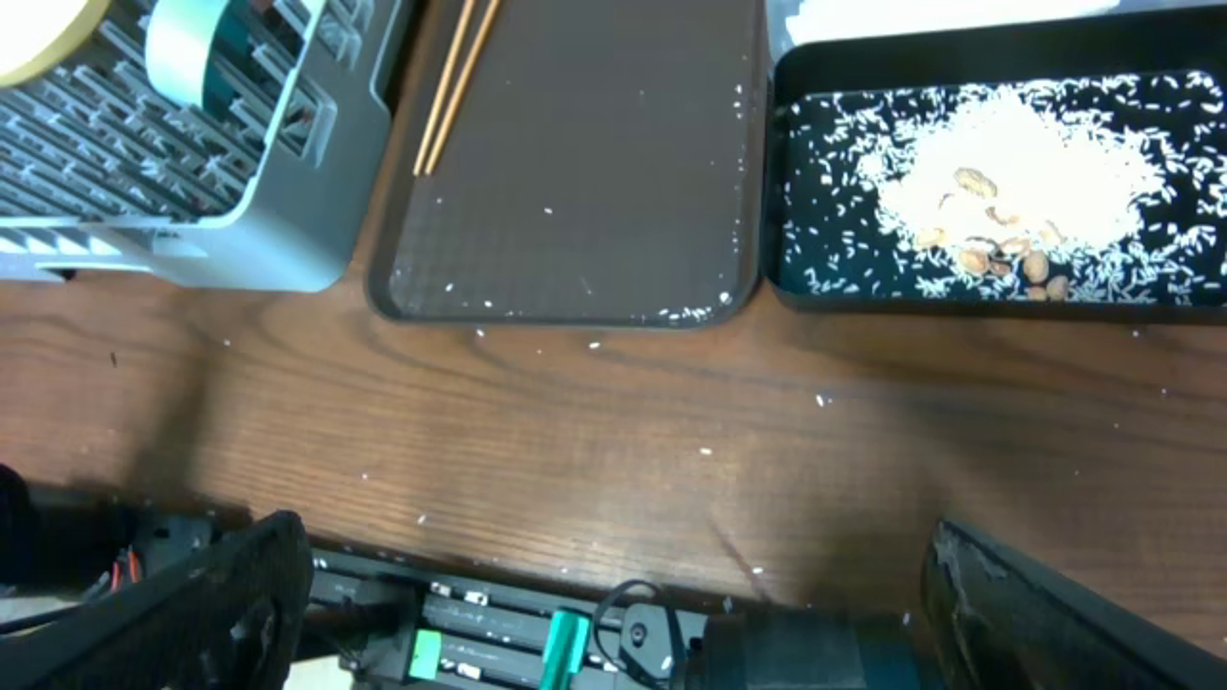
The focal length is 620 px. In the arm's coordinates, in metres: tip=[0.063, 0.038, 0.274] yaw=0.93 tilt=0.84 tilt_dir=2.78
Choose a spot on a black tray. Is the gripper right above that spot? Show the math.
Black tray: at (846, 265)
Going straight down, the gripper lands at: (754, 580)
Error right in the image ≈ 0.071 m
Error up in the image ≈ 0.185 m
Image right, in the arm's axes = (cos(yaw), sin(yaw)) = (cos(0.93), sin(0.93)) = (0.598, 0.802)
Image up, in the arm's axes = (-sin(yaw), cos(yaw)) = (-0.802, 0.598)
Move = error right · image right + error up · image up = 0.071 · (0.598, 0.802) + 0.185 · (-0.802, 0.598) = (-0.106, 0.168) m
Goal = tip + move = (0.063, 0.038) + (-0.106, 0.168) = (-0.043, 0.206) m
Distance to move = √((-0.106)² + 0.168²) = 0.199 m
Lined up (within 0.02 m)? 0.199 ≥ 0.02, so no
